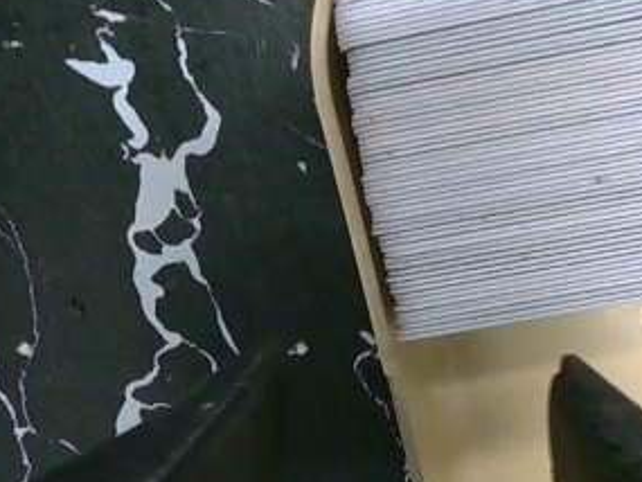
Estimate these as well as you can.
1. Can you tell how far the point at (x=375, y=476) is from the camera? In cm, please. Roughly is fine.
20 centimeters
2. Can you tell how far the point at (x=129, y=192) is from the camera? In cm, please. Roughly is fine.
19 centimeters
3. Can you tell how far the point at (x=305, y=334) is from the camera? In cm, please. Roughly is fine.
19 centimeters
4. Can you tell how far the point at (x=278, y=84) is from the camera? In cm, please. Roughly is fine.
18 centimeters
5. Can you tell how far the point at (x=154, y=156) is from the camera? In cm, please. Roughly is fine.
19 centimeters
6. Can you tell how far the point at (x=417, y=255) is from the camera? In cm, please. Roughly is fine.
12 centimeters
